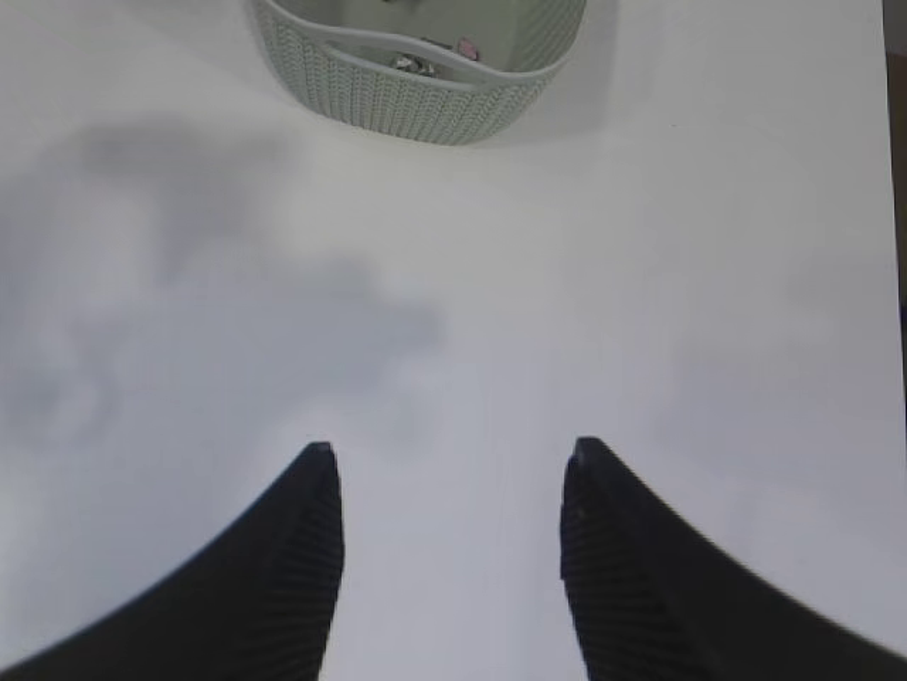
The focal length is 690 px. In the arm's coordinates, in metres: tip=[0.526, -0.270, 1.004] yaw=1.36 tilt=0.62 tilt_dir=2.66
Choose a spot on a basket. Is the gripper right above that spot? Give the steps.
Basket: pixel (332, 48)
Spot straight below the gripper: (355, 442)
Gap right in the image ≈ -0.017 m
Gap up in the image ≈ 0.164 m
Image right, in the arm's axes = (cos(yaw), sin(yaw)) = (cos(1.36), sin(1.36)) = (0.209, 0.978)
Image up, in the arm's axes = (-sin(yaw), cos(yaw)) = (-0.978, 0.209)
Move = gap right × image right + gap up × image up = -0.017 × (0.209, 0.978) + 0.164 × (-0.978, 0.209) = (-0.164, 0.018) m
Goal = tip + move = (0.526, -0.270) + (-0.164, 0.018) = (0.362, -0.252) m
Distance to move = √((-0.164)² + 0.018²) = 0.165 m
Lined up (within 0.02 m)? 0.165 ≥ 0.02, so no
